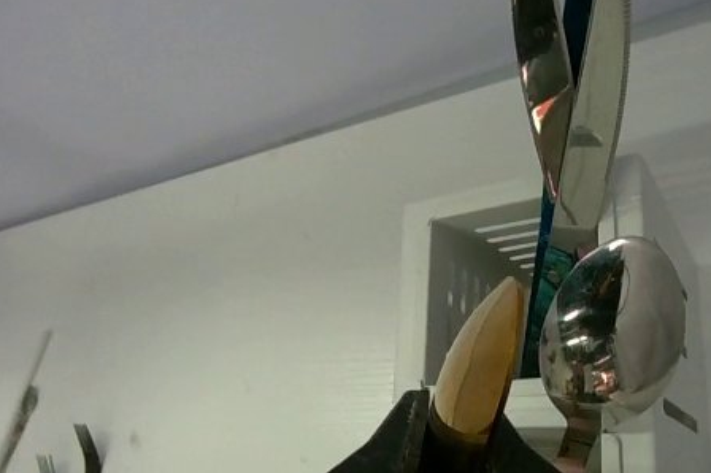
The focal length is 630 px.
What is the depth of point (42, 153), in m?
0.617
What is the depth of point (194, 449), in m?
0.509
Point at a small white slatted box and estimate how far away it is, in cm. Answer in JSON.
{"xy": [472, 240], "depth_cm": 29.3}
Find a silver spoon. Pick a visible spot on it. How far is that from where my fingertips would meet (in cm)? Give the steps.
Where the fingertips would meet: pixel (447, 405), depth ~ 14.9 cm
Silver spoon: pixel (613, 335), depth ~ 18.8 cm
Ahead = object depth - fingertip depth = 18.8 - 14.9 = 3.9 cm
Right of the fingertips ~ 5.0 cm
Down from the fingertips ~ -1.5 cm
Straight-line distance = sqrt(ahead**2 + right**2 + down**2) = sqrt(3.9**2 + 5.0**2 + (-1.5)**2) = 6.5 cm
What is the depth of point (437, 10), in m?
0.417
